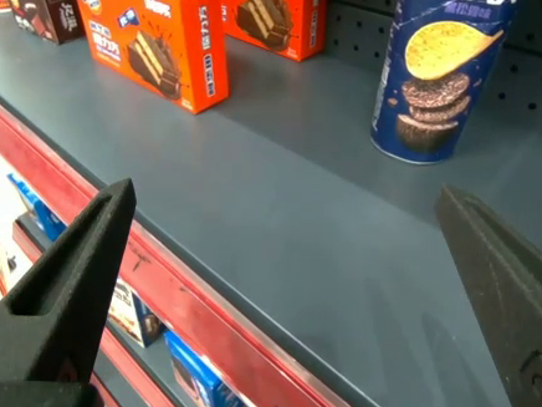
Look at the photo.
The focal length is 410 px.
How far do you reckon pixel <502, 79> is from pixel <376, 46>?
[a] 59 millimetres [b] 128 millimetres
b

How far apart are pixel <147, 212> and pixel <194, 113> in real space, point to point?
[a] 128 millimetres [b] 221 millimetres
a

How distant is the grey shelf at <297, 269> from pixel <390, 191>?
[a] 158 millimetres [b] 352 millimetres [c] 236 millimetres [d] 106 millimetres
d

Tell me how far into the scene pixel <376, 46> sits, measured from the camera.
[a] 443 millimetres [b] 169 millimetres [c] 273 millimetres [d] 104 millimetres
a

